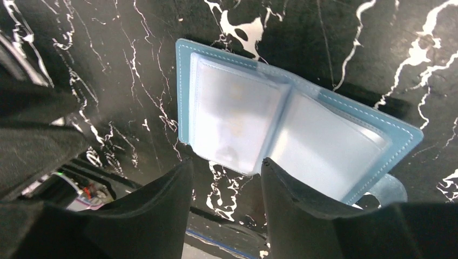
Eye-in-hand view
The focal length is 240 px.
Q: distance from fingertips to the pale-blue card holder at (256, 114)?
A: Roughly 40 mm.
